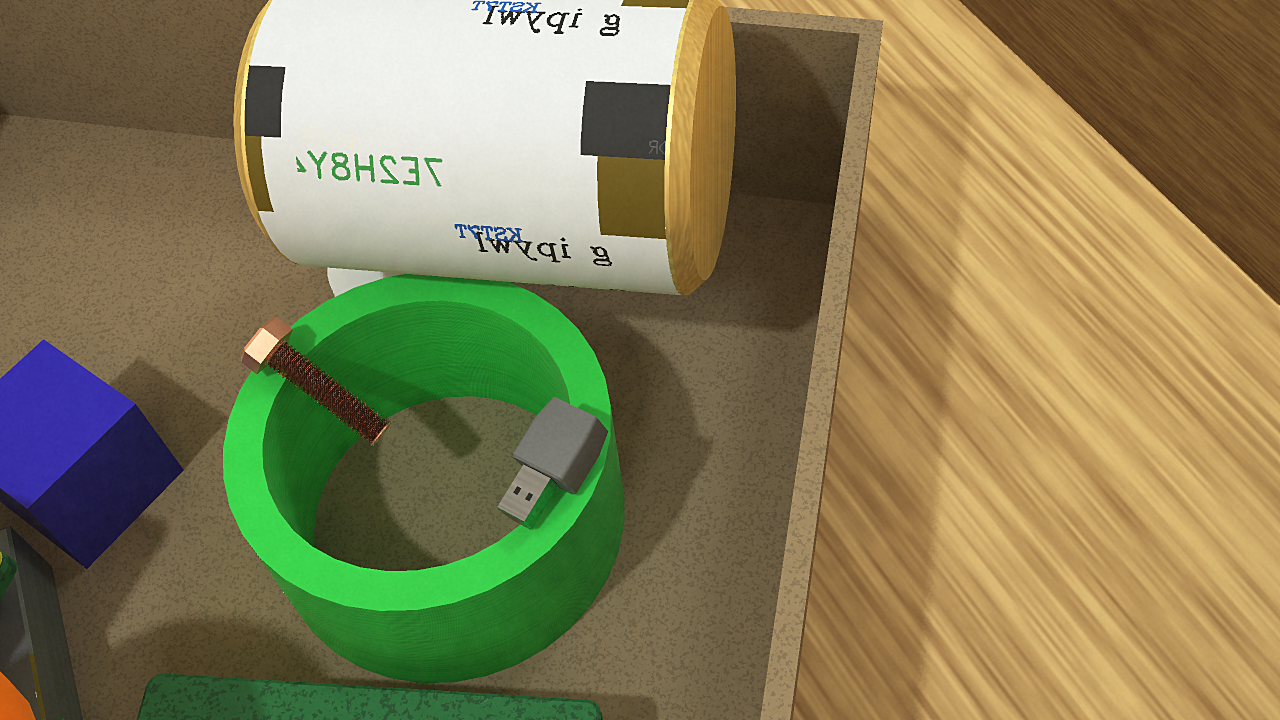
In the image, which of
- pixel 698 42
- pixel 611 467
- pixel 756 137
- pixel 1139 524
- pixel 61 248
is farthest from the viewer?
pixel 61 248

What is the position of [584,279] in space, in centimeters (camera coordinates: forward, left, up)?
(32.4, 1.3, 1.9)

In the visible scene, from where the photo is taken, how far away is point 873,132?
1.440 feet

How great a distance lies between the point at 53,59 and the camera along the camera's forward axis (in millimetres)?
433

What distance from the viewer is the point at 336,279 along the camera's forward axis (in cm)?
39.7

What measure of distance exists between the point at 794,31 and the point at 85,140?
24.7 cm

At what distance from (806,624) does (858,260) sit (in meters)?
0.119

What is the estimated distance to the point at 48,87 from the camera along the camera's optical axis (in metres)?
0.446

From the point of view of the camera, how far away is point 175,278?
16.52 inches

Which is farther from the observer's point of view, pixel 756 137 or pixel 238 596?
pixel 756 137

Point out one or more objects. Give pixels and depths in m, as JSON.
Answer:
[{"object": "plug", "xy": [552, 459], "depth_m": 0.308}, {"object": "cube", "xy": [76, 454], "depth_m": 0.344}]

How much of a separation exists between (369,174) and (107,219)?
165 mm

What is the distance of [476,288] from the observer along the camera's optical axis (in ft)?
1.151

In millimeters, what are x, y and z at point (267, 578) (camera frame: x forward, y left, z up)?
(362, 100, -59)

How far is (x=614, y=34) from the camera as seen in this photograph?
11.82 inches

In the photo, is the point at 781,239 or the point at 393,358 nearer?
the point at 393,358

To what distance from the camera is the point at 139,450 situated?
362 millimetres

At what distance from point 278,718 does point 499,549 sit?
6.4 cm
